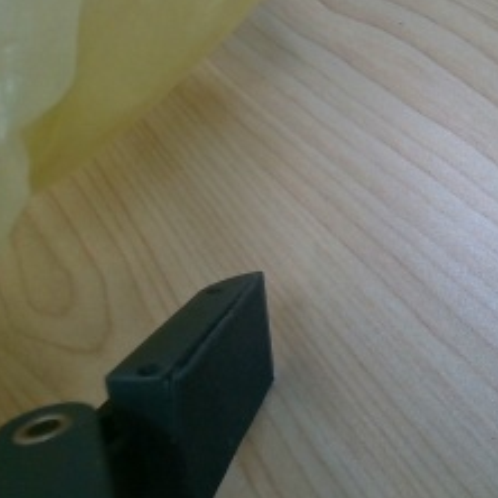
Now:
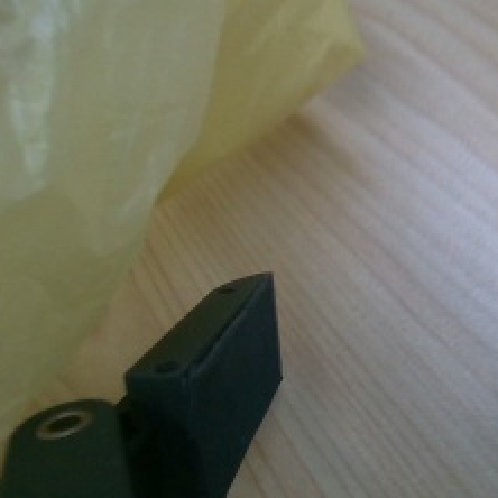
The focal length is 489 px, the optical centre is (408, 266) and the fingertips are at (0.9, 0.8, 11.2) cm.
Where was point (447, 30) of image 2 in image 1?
[459, 37]
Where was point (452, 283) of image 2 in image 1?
[468, 293]
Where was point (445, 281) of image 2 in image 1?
[461, 290]
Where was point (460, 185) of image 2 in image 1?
[477, 192]
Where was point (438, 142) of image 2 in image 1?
[453, 150]
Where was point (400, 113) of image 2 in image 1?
[413, 121]
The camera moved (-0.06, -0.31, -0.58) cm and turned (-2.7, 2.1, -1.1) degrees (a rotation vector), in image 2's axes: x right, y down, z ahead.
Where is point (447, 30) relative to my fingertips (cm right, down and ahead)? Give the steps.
Match in image 1: (459, 37)
Lens distortion: small
Corrected for the turn = (459, 37) rotated by (2.7, -2.1, 1.1) degrees = (447, 10)
Shift in y = 10 - 30 = -20 px
Pixels from centre = 10 - 266 = -256 px
Depth = (focal length * move down - pixels from centre * move ahead) / shift = (489 * (-0.31) - (-256) * (-0.58)) / (-20) = (-151.59 - 148.48) / (-20) = -300.07 / (-20) = 15.0 cm
Right of the camera = (x - centre x) * depth / focal length = (447 - 408) * 15.0 / 489 = 1.2 cm
Down from the camera = (y - centre y) * depth / focal length = (30 - 266) * 15.0 / 489 = -7.2 cm
Offset = (right, down, depth) - fingertips = (1.2, -7.2, 15.0) - (0.9, 0.8, 11.2) = (0.3, -8.0, 3.8) cm
Between the fingers? no
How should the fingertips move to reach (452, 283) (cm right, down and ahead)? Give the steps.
Match in image 1: (468, 293)
Lens distortion: small
Corrected for the turn = (468, 293) rotated by (2.7, -2.1, 1.1) degrees = (449, 271)
Shift in y = 271 - 283 = -12 px
Pixels from centre = 271 - 266 = 5 px
Depth = (focal length * move down - pixels from centre * move ahead) / shift = (489 * (-0.31) - 5 * (-0.58)) / (-12) = (-151.59 - (-2.9)) / (-12) = -148.69 / (-12) = 12.4 cm
Right of the camera = (x - centre x) * depth / focal length = (452 - 408) * 12.4 / 489 = 1.1 cm
Down from the camera = (y - centre y) * depth / focal length = (283 - 266) * 12.4 / 489 = 0.4 cm
Offset = (right, down, depth) - fingertips = (1.1, 0.4, 12.4) - (0.9, 0.8, 11.2) = (0.2, -0.4, 1.2) cm
Between the fingers? maybe
